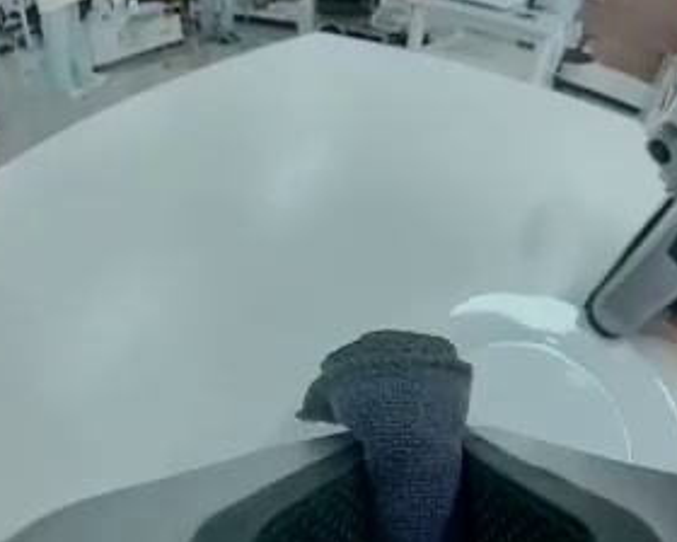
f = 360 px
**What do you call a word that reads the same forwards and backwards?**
A palindrome

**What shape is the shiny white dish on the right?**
It looks round.

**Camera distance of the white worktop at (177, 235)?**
about 24.3 cm

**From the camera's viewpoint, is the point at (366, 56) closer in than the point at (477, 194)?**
no

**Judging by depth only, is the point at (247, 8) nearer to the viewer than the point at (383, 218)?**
no

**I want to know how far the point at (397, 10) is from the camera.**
about 313.4 cm

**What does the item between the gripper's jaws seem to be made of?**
Woven or knitted fabric

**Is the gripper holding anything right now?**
Yes, it is holding a dark grey-blue cloth between its jaws.

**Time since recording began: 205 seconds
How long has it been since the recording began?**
It has been 205 seconds since the recording began.

